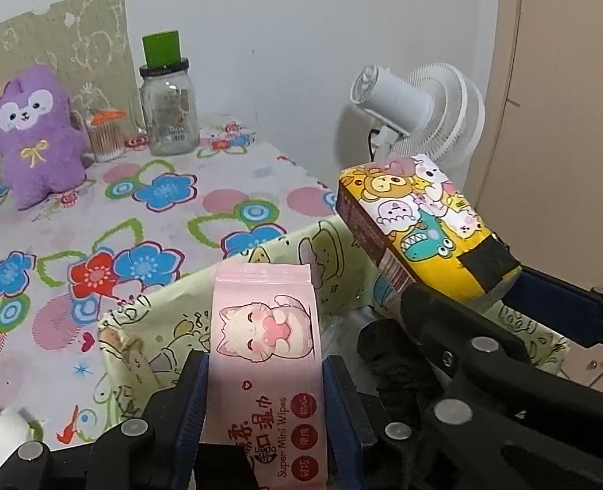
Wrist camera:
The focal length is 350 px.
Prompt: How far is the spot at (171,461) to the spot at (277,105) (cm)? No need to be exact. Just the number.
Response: 73

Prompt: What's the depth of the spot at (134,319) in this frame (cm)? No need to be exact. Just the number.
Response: 15

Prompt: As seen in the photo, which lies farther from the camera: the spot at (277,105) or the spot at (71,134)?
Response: spot at (277,105)

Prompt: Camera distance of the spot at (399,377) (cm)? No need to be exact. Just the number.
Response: 19

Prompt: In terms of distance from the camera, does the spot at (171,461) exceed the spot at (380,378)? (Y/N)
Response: N

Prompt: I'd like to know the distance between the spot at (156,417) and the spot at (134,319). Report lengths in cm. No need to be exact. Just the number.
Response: 9

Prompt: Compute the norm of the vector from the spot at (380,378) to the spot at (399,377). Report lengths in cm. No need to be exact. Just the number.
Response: 1

